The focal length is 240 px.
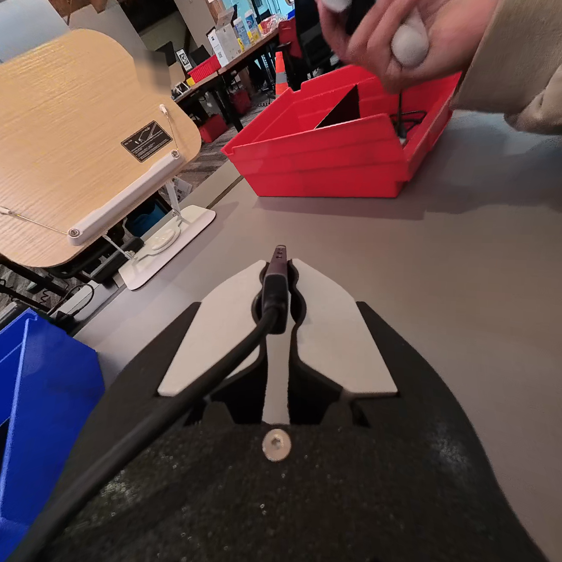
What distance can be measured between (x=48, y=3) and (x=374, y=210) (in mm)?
7498

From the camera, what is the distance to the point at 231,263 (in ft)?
1.182

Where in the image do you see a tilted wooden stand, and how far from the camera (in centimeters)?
(76, 137), 35.0 centimeters

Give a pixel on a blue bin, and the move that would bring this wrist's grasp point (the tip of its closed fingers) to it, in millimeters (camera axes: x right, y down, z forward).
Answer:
(39,410), offset (-197, 117, 51)

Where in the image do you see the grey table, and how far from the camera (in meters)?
(426,289), 0.207 meters

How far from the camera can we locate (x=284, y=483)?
4.4 cm

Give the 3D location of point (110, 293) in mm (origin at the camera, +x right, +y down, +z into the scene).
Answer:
(-346, 25, 477)

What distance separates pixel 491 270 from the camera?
19.3 centimetres

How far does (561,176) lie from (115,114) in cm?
56.8

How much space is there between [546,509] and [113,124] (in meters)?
0.588

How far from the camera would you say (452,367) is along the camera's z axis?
165 mm

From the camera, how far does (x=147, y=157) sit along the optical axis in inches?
15.20

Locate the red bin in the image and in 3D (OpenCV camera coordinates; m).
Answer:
(319, 164), at (0.050, -0.152, 0.307)

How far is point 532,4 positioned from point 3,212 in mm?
562

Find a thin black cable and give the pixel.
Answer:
(400, 112)

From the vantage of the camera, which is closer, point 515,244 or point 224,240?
point 515,244

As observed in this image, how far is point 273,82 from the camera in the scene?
452.6 centimetres

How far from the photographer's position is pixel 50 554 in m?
0.038

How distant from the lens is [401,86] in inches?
8.89

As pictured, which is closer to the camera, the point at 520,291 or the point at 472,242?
the point at 520,291

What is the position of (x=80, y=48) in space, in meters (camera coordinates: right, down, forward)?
(-0.305, -0.354, 0.359)

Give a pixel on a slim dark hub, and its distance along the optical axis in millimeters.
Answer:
(275, 291), 88 millimeters

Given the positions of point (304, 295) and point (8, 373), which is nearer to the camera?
point (304, 295)
